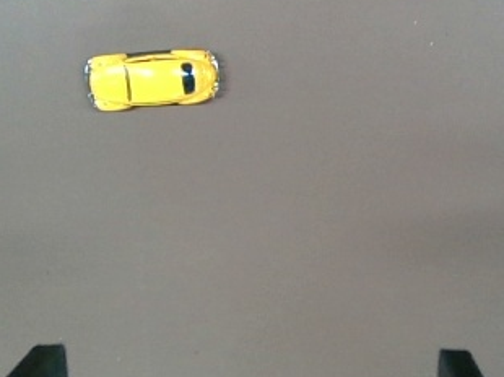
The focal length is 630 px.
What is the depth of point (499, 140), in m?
0.559
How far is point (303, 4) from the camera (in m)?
0.536
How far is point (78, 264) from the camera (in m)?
0.577
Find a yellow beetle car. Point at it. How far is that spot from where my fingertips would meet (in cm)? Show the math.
Where the fingertips would meet: at (258, 363), depth ≈ 16.4 cm
Yellow beetle car: at (150, 78), depth ≈ 51.2 cm
Forward = object depth − fingertip depth = 51.2 − 16.4 = 34.8 cm
Right of the fingertips ≈ -11.1 cm
Down from the fingertips ≈ -10.5 cm
Total distance = √(forward² + right² + down²) = √(34.8² + (-11.1)² + (-10.5)²) = 38.0 cm
